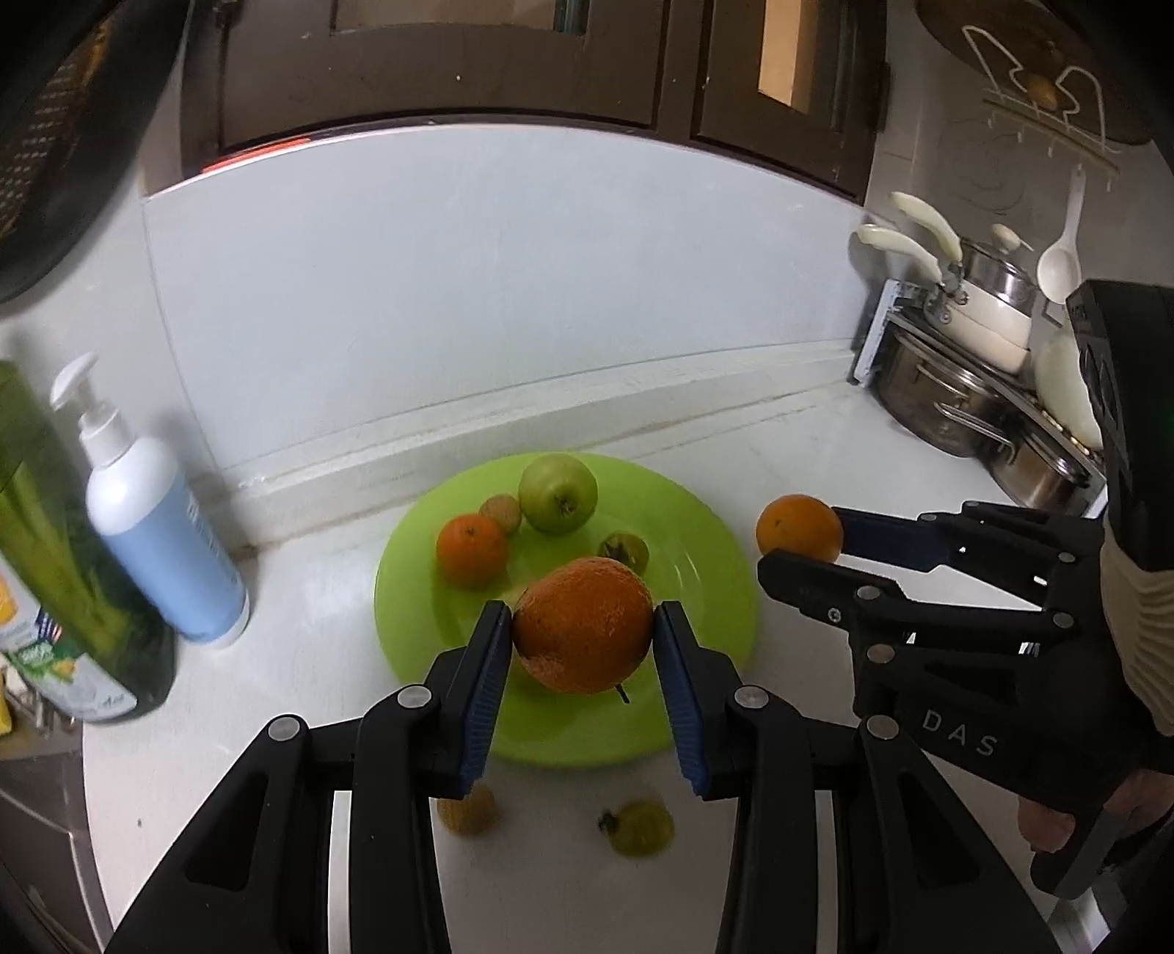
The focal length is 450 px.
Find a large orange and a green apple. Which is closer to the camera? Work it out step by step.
Large orange: pixel (582, 624), depth: about 10.8 cm
Green apple: pixel (557, 492), depth: about 27.3 cm
Depths: 10.8 < 27.3
Closer to the camera: large orange
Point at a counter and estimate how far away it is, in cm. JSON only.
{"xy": [807, 456], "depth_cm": 40.6}
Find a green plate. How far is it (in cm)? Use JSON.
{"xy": [704, 587], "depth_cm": 26.5}
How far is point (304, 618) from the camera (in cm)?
23.4
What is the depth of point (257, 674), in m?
0.20
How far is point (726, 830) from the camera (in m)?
0.17
